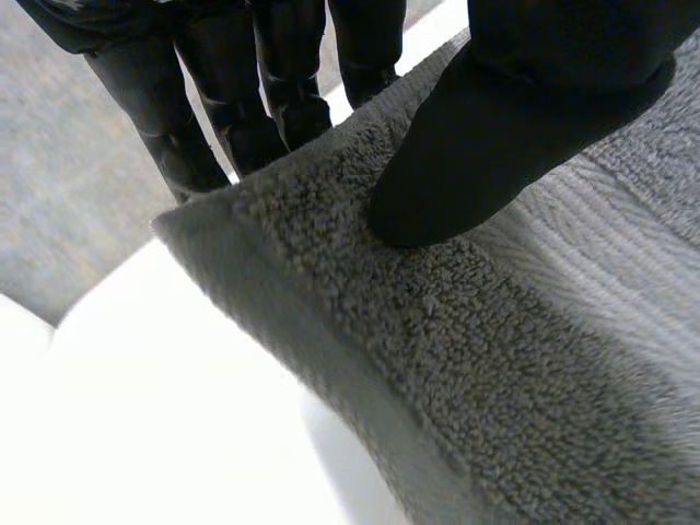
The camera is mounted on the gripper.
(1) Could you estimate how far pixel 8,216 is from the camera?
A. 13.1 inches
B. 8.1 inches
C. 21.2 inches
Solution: C. 21.2 inches
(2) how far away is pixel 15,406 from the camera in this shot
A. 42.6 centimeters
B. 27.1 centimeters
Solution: A. 42.6 centimeters
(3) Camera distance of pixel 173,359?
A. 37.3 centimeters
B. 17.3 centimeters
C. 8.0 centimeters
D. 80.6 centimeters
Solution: A. 37.3 centimeters
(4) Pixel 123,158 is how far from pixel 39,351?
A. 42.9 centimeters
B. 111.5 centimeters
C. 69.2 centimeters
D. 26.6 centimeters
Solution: D. 26.6 centimeters
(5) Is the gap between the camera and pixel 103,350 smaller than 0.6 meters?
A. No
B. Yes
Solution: B. Yes
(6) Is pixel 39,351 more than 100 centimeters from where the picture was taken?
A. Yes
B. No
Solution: B. No
